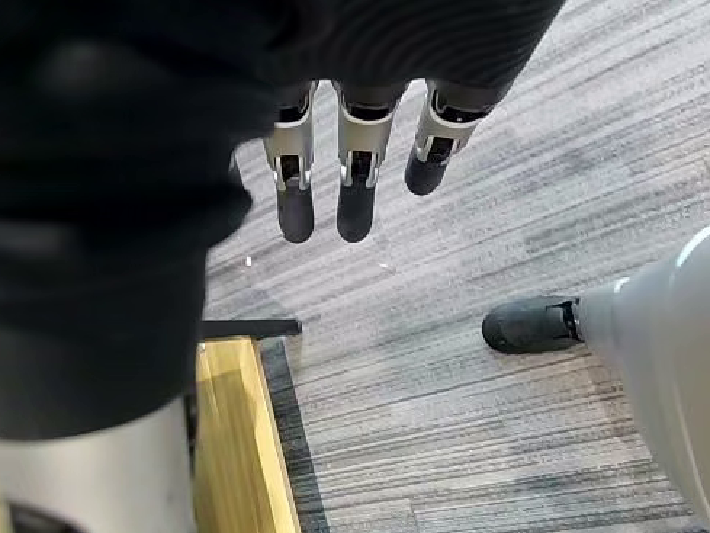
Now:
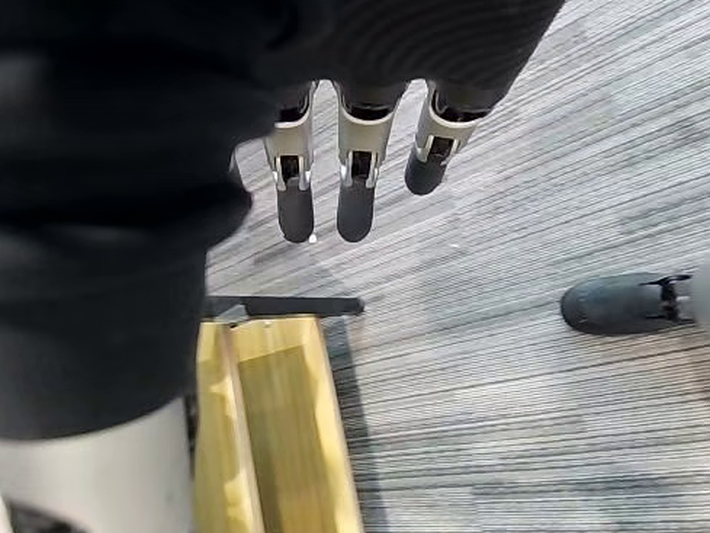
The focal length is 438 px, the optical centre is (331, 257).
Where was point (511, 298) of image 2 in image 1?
[436, 313]
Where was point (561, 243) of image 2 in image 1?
[477, 261]
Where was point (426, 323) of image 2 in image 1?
[360, 340]
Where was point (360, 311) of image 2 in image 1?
[298, 331]
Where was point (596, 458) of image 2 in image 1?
[519, 460]
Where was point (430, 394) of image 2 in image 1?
[367, 409]
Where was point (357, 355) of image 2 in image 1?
[296, 375]
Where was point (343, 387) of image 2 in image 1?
[282, 408]
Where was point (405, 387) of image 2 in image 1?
[343, 404]
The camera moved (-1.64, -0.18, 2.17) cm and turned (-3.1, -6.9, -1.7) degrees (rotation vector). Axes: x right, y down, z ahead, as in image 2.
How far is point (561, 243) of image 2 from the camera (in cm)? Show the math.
Match in image 1: (477, 261)
Lens distortion: small
With the camera's turn undone = (477, 261) rotated by (3.1, 6.9, 1.7) degrees = (539, 242)
Parallax in x = 539 - 561 = -22 px
Pixels from centre = 539 - 331 = 208 px
Depth = (focal length * move right - pixels from centre * move ahead) / parallax = (438 * (-1.64) - 208 * 2.17) / (-22) = (-718.32 - 451.36) / (-22) = -1169.68 / (-22) = 53.2 cm
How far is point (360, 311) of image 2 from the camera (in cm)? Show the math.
Match in image 1: (298, 331)
Lens distortion: small
With the camera's turn undone = (298, 331) rotated by (3.1, 6.9, 1.7) degrees = (349, 306)
Parallax in x = 349 - 360 = -11 px
Pixels from centre = 349 - 331 = 18 px
Depth = (focal length * move right - pixels from centre * move ahead) / parallax = (438 * (-1.64) - 18 * 2.17) / (-11) = (-718.32 - 39.06) / (-11) = -757.38 / (-11) = 68.9 cm
